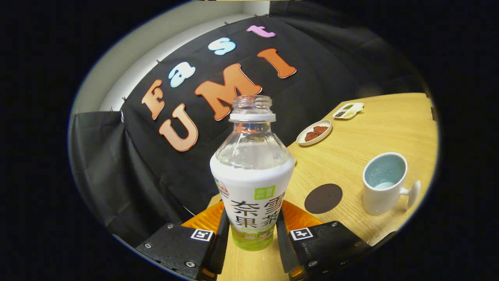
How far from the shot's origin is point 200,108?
70.5 centimetres

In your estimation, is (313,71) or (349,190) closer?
(349,190)

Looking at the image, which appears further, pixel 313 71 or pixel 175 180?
pixel 175 180

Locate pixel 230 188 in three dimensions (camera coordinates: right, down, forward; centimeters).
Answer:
(-1.4, 3.0, 7.4)

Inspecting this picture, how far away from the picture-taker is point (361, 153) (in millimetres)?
269

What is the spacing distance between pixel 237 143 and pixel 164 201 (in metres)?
0.979

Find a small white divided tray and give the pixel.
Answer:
[348, 111]

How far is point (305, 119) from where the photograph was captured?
28.89 inches

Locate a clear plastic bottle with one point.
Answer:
[252,175]

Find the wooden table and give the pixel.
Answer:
(381,129)

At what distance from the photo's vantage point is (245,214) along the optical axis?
8.3 cm

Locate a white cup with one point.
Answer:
(385, 183)

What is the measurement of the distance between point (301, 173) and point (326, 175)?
10.1 centimetres

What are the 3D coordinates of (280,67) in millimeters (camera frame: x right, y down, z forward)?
(182, -587, 676)

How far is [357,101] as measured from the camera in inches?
22.38

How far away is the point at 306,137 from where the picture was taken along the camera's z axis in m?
0.611

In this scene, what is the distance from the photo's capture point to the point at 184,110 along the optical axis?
27.71 inches

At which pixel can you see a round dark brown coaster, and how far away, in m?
[323,199], 0.236 m

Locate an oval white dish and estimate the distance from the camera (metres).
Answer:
[314, 132], 0.613 metres

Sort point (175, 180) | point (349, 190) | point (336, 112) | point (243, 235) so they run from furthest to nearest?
1. point (175, 180)
2. point (336, 112)
3. point (349, 190)
4. point (243, 235)

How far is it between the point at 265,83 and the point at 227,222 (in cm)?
79.3

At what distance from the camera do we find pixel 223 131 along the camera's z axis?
732 millimetres

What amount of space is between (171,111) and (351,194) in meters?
0.987
